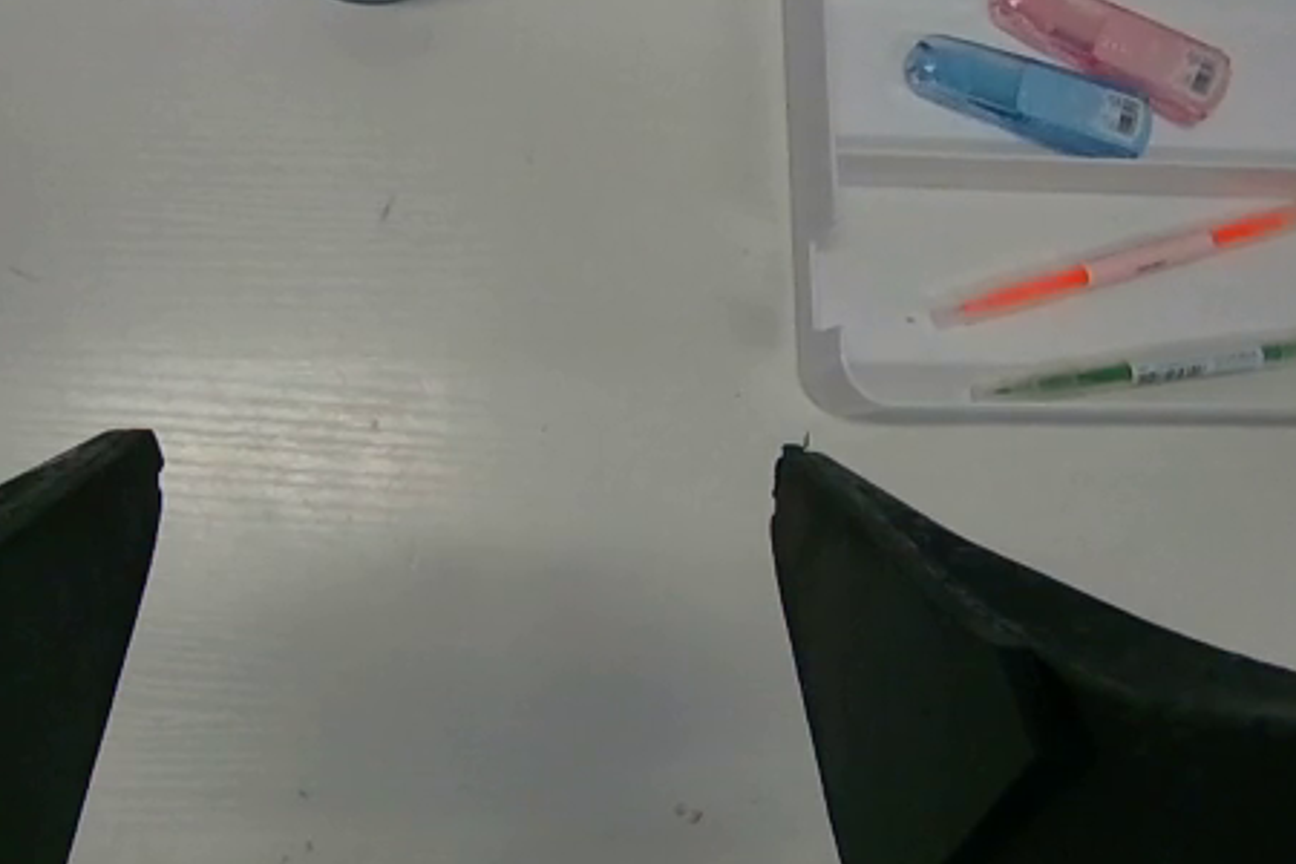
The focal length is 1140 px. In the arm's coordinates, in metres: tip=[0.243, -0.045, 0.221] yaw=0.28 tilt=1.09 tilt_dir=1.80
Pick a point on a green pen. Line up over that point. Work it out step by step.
Green pen: at (1205, 358)
Spot straight below the gripper: (414, 529)
Gap right in the image ≈ 0.266 m
Gap up in the image ≈ 0.060 m
Image right, in the arm's axes = (cos(yaw), sin(yaw)) = (cos(0.28), sin(0.28)) = (0.961, 0.276)
Image up, in the arm's axes = (-sin(yaw), cos(yaw)) = (-0.276, 0.961)
Move = gap right × image right + gap up × image up = 0.266 × (0.961, 0.276) + 0.060 × (-0.276, 0.961) = (0.239, 0.131) m
New position = tip + move = (0.243, -0.045) + (0.239, 0.131) = (0.482, 0.086) m
Length of the move = √(0.239² + 0.131²) = 0.273 m
Lined up already (within 0.02 m)? 0.273 ≥ 0.02, so no
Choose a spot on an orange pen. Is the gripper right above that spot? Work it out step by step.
Orange pen: at (1173, 249)
Spot straight below the gripper: (414, 529)
Gap right in the image ≈ 0.256 m
Gap up in the image ≈ 0.097 m
Image right, in the arm's axes = (cos(yaw), sin(yaw)) = (cos(0.28), sin(0.28)) = (0.961, 0.276)
Image up, in the arm's axes = (-sin(yaw), cos(yaw)) = (-0.276, 0.961)
Move = gap right × image right + gap up × image up = 0.256 × (0.961, 0.276) + 0.097 × (-0.276, 0.961) = (0.219, 0.164) m
New position = tip + move = (0.243, -0.045) + (0.219, 0.164) = (0.462, 0.119) m
Length of the move = √(0.219² + 0.164²) = 0.274 m
Lined up (within 0.02 m)? 0.274 ≥ 0.02, so no
